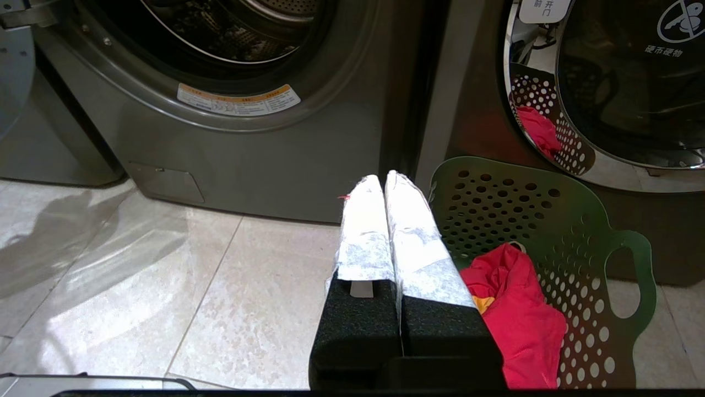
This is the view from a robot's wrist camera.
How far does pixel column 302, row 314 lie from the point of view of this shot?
~31.0 inches
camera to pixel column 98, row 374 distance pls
~27.8 inches
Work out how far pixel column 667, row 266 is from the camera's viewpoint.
~30.6 inches
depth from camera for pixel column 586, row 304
~21.3 inches
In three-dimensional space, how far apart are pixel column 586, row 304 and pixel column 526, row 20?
~16.8 inches
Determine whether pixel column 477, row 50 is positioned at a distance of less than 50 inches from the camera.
yep
